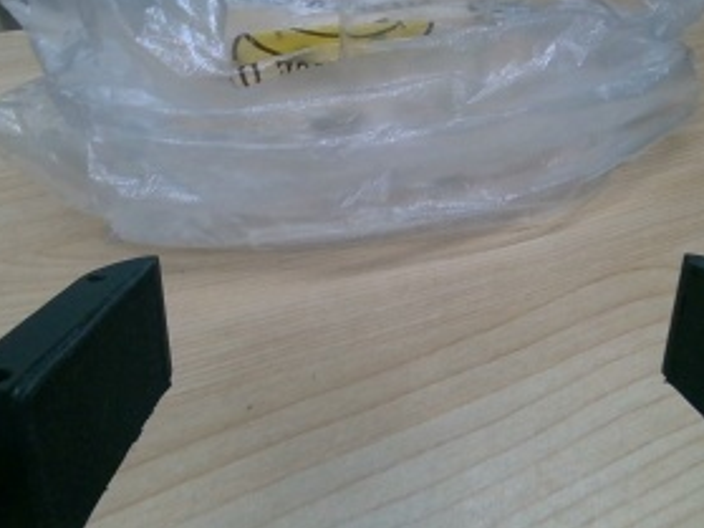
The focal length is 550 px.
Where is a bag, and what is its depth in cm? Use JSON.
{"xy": [352, 107], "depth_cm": 19.2}
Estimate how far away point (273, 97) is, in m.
0.184
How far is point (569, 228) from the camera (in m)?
0.239
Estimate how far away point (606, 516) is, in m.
0.151
